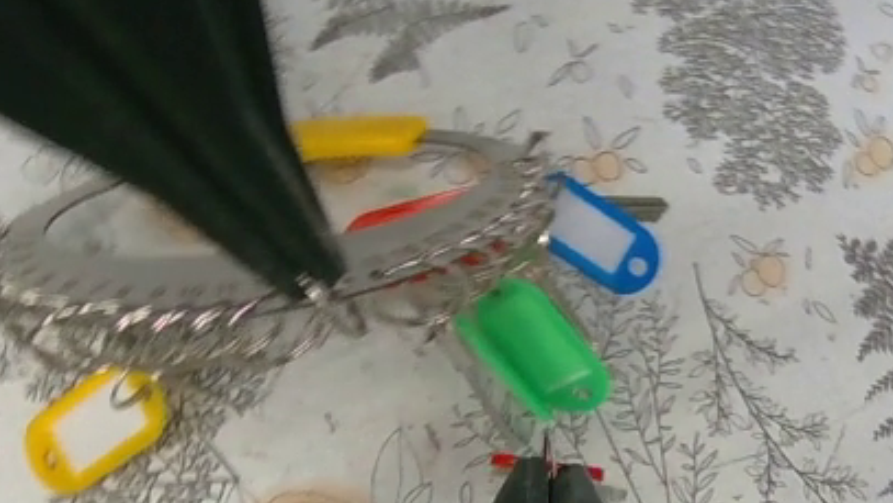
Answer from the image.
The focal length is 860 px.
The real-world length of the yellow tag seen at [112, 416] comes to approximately 3.8cm.
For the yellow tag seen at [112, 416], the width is 2.2cm.
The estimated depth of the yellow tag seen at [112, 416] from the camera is 21.5cm.
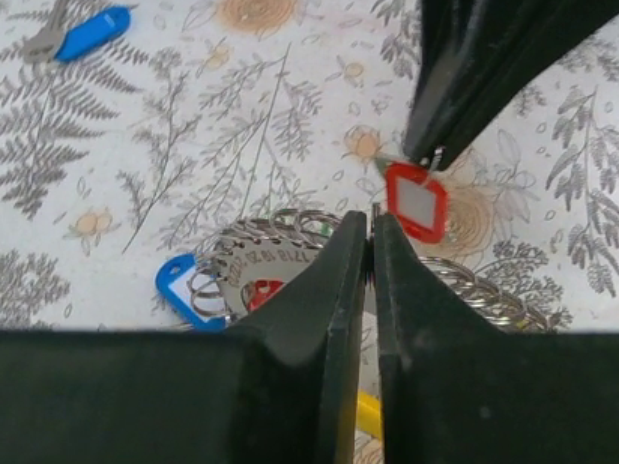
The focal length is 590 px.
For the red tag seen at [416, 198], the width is 1.8cm.
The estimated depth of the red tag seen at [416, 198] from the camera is 17.7cm.
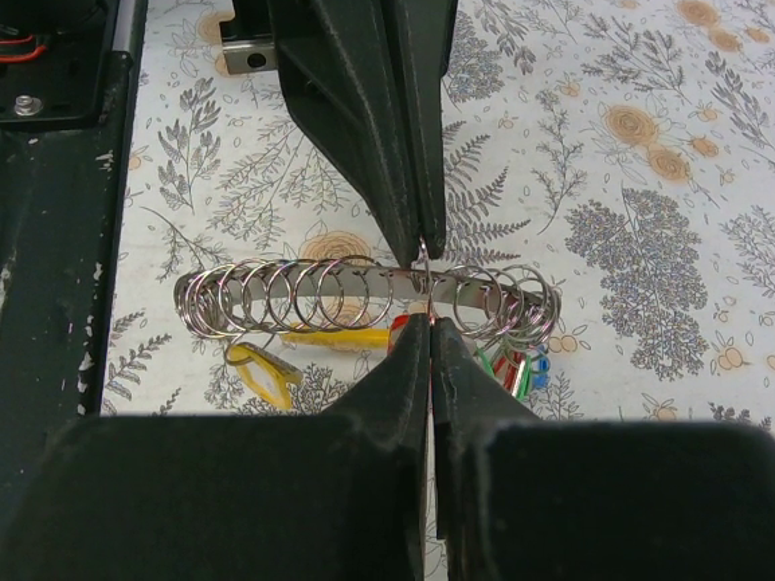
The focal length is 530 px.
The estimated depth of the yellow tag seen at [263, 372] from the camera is 24.7cm.
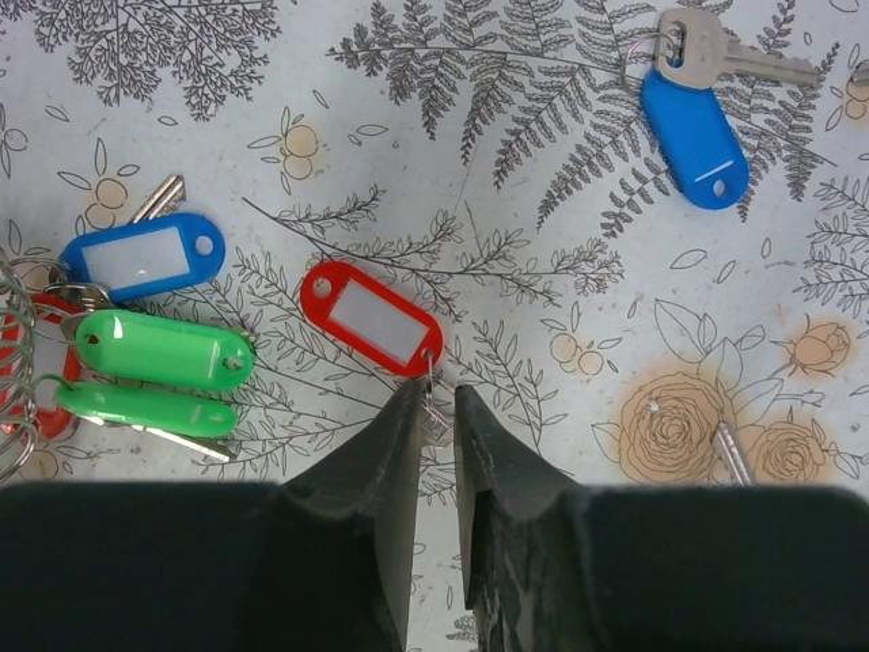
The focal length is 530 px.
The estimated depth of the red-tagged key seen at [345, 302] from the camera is 16.7cm.
